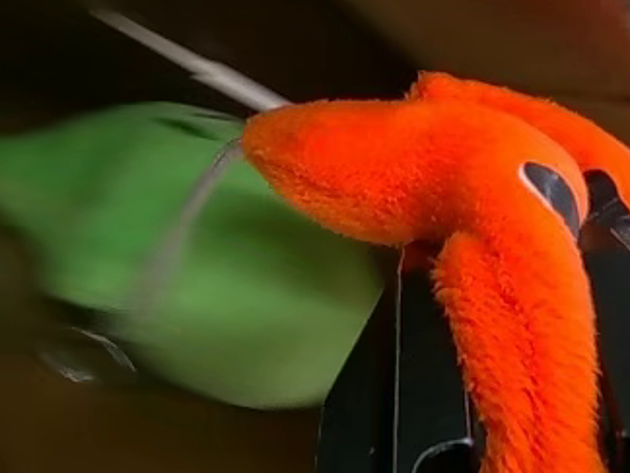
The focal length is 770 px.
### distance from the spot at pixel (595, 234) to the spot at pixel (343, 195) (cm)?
3.0

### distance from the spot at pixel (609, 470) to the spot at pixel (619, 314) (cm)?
1.4

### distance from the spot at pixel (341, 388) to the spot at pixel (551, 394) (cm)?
1.9

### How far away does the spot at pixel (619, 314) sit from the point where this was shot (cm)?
6.7

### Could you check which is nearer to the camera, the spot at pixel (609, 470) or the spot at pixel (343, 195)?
spot at pixel (609, 470)

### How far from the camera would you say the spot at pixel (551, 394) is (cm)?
6.3

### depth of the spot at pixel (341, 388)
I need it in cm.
7.2

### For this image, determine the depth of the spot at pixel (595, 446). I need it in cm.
6.1

